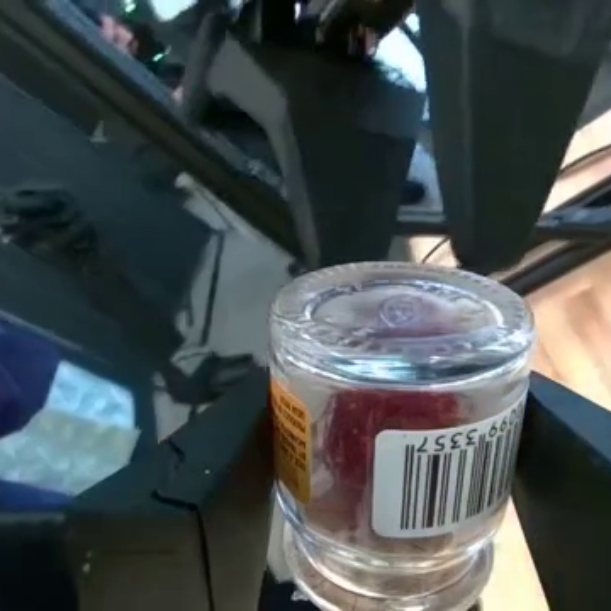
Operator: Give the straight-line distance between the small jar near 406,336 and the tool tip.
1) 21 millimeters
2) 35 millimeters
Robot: 2) 35 millimeters
